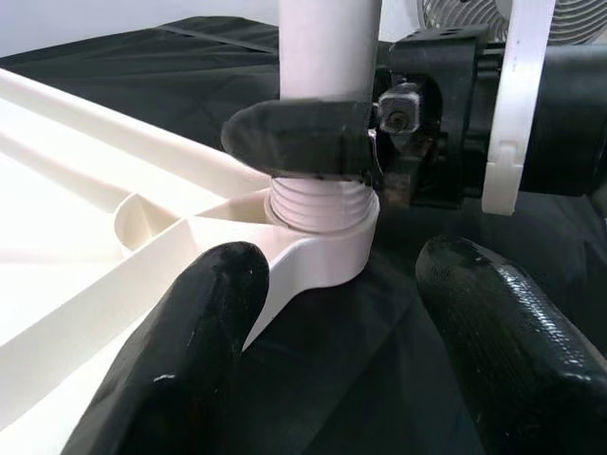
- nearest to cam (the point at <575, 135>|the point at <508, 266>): The point at <508, 266>
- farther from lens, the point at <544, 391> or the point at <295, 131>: The point at <295, 131>
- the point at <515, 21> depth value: 10cm
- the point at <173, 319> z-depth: 6cm
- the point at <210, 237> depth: 18cm
